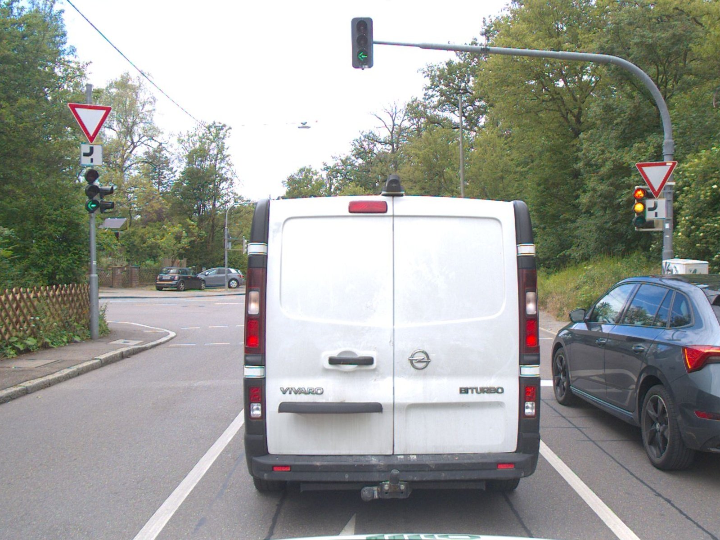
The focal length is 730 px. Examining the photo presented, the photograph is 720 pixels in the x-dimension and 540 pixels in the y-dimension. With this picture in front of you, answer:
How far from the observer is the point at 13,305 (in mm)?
13493

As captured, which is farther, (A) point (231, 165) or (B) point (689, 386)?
(A) point (231, 165)

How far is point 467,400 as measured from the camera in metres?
4.26

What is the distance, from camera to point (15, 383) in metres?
9.43

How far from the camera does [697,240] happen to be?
18849 mm

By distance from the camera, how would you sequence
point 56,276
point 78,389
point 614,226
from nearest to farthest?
point 78,389, point 56,276, point 614,226

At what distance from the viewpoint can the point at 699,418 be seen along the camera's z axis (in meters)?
5.01

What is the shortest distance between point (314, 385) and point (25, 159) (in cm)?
1342

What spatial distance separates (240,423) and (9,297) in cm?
658

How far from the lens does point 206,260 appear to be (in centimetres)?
6659

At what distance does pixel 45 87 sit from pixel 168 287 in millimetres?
30289

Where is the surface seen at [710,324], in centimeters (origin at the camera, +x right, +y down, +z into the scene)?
(257, 38, 524)

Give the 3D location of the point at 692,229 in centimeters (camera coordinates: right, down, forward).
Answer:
(874, -101, 1881)

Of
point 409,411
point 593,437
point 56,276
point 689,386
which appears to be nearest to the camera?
point 409,411

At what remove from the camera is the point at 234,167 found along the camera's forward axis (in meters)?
65.6

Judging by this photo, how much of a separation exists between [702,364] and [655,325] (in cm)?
96

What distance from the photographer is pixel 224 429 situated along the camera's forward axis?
694cm

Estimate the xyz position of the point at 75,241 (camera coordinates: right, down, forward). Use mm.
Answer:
(-5909, -558, 15338)

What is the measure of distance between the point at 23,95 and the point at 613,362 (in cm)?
1480

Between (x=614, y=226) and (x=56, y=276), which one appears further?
(x=614, y=226)

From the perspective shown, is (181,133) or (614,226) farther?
(181,133)

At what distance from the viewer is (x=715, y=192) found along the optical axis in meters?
18.1

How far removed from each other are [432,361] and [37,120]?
1311 cm
